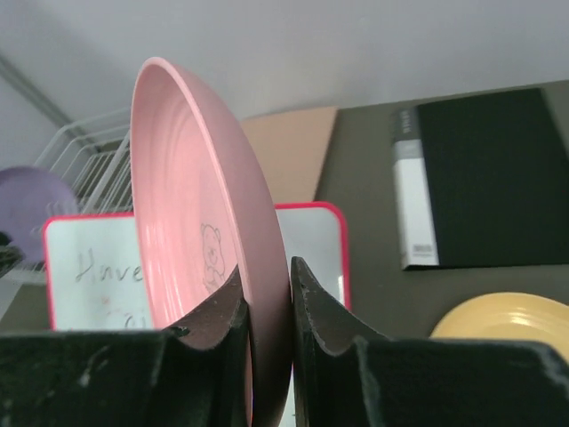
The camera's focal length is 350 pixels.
Q: the point at (x=455, y=299) vs the point at (x=288, y=161), which is further away
A: point at (x=288, y=161)
Q: quick q: the point at (x=181, y=231) farther from cam than the point at (x=287, y=33)?
A: no
Q: nearer the camera? the point at (x=290, y=355) or the point at (x=552, y=60)
A: point at (x=290, y=355)
